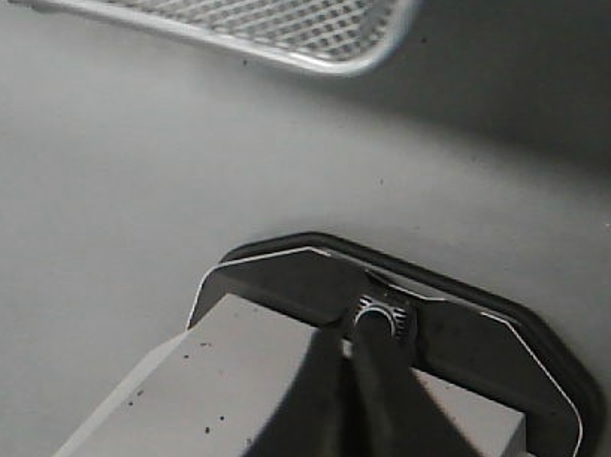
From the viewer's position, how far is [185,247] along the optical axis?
3.761 ft

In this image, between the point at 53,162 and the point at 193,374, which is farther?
the point at 53,162

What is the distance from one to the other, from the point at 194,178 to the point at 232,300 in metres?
0.286

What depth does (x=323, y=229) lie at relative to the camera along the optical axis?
1.052 m

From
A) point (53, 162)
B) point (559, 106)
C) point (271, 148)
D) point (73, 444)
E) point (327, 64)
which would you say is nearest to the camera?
point (327, 64)

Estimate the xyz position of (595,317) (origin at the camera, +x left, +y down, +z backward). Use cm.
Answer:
(-37.5, 11.5, -93.6)

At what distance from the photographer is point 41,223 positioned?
125.2cm

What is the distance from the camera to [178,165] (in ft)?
3.700

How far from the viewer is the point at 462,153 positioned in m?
0.963

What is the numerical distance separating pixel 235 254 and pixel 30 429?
1.906 ft

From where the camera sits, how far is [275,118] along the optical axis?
3.455 ft

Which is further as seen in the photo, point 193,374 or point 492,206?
point 492,206

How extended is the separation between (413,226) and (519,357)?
0.221 meters

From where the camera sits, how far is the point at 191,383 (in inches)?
29.39

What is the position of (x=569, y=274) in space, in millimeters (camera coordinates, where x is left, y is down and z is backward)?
(-343, 59, -938)

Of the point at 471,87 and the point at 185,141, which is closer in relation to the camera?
the point at 471,87

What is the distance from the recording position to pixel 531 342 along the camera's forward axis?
0.934m

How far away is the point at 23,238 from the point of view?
1274 millimetres

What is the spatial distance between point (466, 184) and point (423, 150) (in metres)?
0.075

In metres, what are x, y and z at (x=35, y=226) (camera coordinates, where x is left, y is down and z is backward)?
(0.448, -0.005, -1.259)

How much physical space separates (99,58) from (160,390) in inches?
24.79

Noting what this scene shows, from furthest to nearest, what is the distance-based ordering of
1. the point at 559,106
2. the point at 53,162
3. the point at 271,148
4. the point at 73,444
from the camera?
the point at 53,162 → the point at 271,148 → the point at 559,106 → the point at 73,444

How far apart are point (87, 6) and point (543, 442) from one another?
0.819 meters
